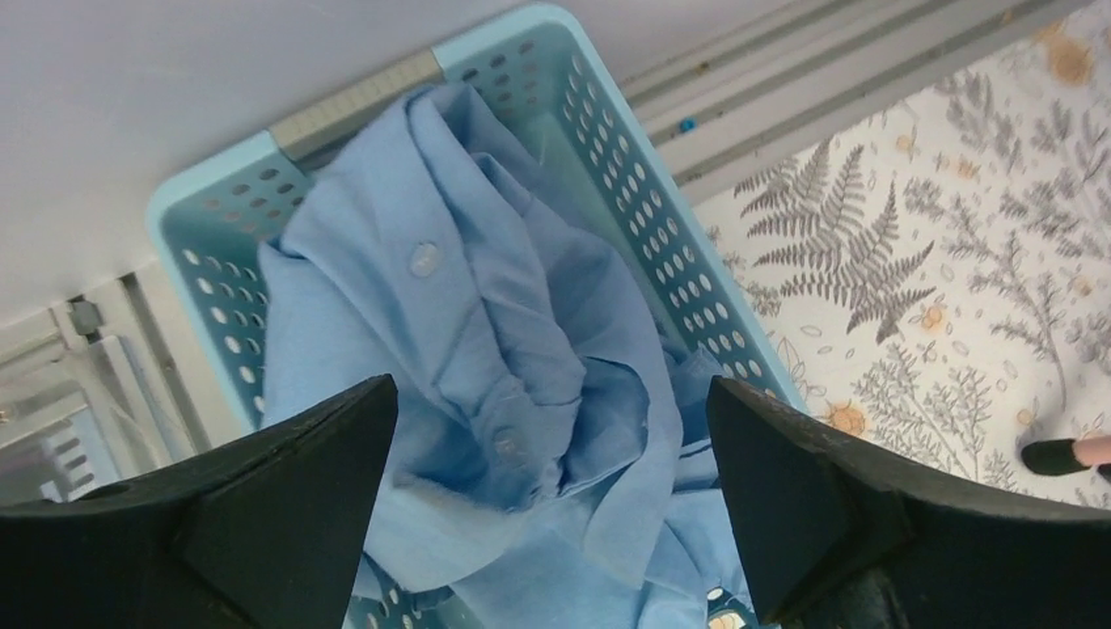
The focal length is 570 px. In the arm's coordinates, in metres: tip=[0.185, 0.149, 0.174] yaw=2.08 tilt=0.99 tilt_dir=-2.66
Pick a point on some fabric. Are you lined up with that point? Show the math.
Fabric: pixel (446, 285)
Going straight down, the gripper lands at: (546, 390)
Gap right in the image: about -0.035 m
Gap up in the image: about 0.036 m
Image right, in the arm's axes = (cos(yaw), sin(yaw)) = (cos(2.08), sin(2.08)) = (-0.487, 0.873)
Image up, in the arm's axes = (-sin(yaw), cos(yaw)) = (-0.873, -0.487)
Move = gap right * image right + gap up * image up = -0.035 * (-0.487, 0.873) + 0.036 * (-0.873, -0.487) = (-0.014, -0.048) m
Target = tip + move = (0.185, 0.149) + (-0.014, -0.048) = (0.171, 0.101) m
Distance to move = sqrt((-0.014)^2 + (-0.048)^2) = 0.050 m
Lined up (within 0.02 m)? 0.050 >= 0.02, so no
